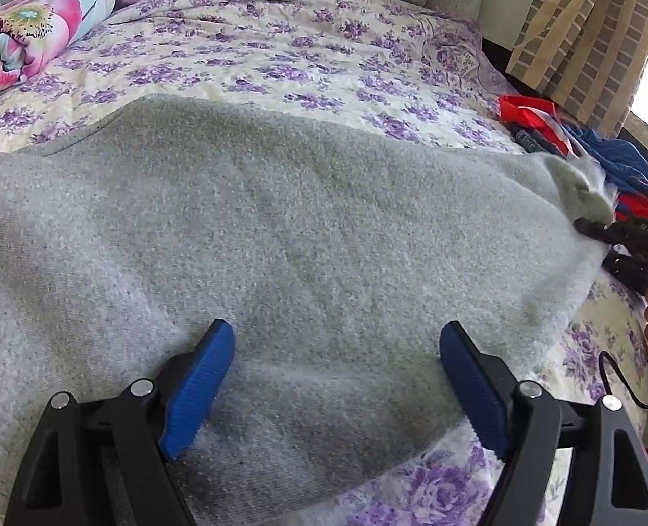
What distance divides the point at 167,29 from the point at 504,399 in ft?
2.171

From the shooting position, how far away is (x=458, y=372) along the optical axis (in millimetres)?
92

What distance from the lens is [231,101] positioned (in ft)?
0.826

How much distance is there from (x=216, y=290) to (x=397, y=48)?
698mm

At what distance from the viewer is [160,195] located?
5.24 inches

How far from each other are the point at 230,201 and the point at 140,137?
0.073 meters

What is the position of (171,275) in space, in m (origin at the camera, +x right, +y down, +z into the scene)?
(-0.061, 0.006, 0.115)

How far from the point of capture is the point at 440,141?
12.59 inches

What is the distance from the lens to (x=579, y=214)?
243 mm

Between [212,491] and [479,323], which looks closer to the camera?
[212,491]

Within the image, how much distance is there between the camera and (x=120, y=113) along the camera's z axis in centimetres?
14.8

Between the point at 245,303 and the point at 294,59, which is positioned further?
the point at 294,59

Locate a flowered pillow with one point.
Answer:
(8, 42)

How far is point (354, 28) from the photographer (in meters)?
0.524

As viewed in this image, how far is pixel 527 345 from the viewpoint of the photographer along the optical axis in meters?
0.122

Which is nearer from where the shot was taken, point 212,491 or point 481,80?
point 212,491

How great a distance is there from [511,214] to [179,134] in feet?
0.711

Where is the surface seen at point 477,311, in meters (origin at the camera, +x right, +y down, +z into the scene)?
(0.073, 0.024, 0.135)
